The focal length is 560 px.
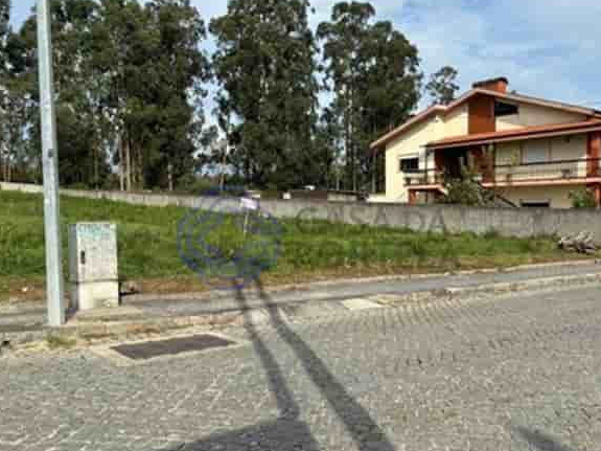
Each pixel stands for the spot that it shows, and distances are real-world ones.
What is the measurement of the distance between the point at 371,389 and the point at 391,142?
3543 centimetres

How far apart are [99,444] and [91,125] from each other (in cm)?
5154

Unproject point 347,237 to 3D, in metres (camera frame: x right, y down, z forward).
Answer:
(1.70, 0.42, 20.29)

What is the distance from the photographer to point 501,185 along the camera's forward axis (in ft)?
103

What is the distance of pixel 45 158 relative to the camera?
7733 mm

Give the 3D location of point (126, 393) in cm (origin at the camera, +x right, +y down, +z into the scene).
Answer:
(-162, 157, 528)

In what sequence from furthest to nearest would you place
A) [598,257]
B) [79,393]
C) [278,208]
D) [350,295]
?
1. [278,208]
2. [598,257]
3. [350,295]
4. [79,393]

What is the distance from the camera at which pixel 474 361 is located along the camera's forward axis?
6265 mm

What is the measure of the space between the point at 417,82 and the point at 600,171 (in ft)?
87.3

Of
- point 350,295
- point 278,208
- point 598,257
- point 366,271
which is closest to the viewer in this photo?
point 350,295

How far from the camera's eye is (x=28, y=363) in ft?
21.5

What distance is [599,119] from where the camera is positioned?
2750 cm

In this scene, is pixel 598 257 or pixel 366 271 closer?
pixel 366 271

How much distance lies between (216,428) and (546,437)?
2.49 m

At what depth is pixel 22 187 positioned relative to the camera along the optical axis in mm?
44558

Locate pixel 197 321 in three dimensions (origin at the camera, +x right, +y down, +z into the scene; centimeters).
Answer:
(-159, 148, 871)

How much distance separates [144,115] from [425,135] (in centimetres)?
2415

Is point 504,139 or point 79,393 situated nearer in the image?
point 79,393

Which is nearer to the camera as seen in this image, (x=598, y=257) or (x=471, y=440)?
(x=471, y=440)

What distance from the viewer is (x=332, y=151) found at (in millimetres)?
51539

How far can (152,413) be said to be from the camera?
4.71m

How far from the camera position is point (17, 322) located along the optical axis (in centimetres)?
815

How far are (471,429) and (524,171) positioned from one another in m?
29.2
